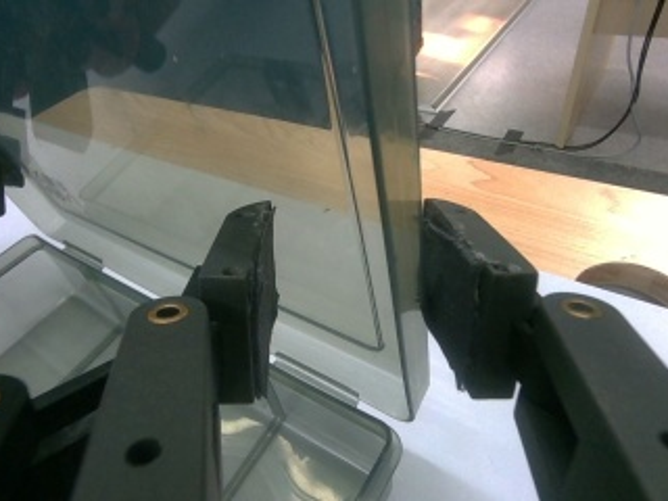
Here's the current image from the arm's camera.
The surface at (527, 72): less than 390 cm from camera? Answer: Yes.
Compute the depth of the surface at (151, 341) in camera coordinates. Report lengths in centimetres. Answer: 6.3 cm.
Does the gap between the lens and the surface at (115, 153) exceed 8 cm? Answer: Yes.
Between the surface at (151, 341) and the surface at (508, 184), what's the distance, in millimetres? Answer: 265 mm.
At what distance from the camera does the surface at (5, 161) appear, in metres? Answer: 0.173 m.
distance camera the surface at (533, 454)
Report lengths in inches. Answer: 2.9 in.
